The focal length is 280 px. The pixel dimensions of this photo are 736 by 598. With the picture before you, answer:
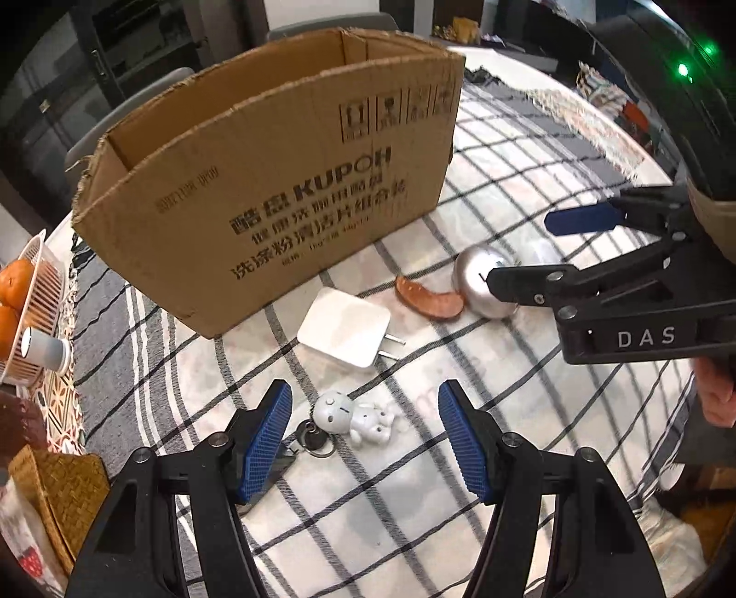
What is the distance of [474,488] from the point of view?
0.230ft

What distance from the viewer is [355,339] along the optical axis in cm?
18.3

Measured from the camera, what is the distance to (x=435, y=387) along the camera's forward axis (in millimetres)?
191

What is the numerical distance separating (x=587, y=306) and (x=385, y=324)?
13.1cm

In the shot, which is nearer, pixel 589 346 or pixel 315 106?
pixel 589 346

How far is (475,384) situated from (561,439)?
0.09 meters

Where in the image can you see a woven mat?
[60, 488]

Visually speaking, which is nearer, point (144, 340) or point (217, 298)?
point (217, 298)

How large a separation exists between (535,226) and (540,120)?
299 millimetres

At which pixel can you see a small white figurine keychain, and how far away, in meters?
(354, 416), 0.166 meters

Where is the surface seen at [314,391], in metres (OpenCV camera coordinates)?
(-0.035, 0.056, 0.192)

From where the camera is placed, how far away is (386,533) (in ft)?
0.50

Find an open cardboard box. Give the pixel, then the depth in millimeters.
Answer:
[276, 184], 127 millimeters

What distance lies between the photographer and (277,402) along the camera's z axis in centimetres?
10.1

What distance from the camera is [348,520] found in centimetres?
15.6

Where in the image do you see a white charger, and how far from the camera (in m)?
(345,329), 0.186 m

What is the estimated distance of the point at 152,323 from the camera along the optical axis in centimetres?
21.6

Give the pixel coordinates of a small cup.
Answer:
(44, 350)

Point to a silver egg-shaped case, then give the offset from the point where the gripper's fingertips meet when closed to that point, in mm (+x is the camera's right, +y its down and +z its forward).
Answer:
(479, 285), offset (82, -54, 60)

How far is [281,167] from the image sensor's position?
120 mm

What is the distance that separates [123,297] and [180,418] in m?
0.16

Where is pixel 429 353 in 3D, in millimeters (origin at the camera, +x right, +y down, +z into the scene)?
(47, 30, 200)
